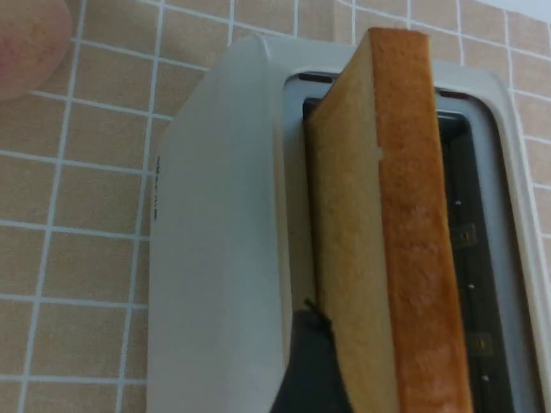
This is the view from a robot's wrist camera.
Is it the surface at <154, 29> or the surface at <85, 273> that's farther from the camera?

the surface at <154, 29>

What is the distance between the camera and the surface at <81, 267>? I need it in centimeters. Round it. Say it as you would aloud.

thirty centimetres

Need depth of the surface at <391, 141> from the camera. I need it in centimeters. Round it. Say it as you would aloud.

fifteen centimetres

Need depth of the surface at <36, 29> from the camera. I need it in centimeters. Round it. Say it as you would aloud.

twenty-six centimetres

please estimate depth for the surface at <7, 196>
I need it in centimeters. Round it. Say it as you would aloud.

thirty centimetres

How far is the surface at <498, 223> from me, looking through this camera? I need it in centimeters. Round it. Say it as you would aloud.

twenty-one centimetres

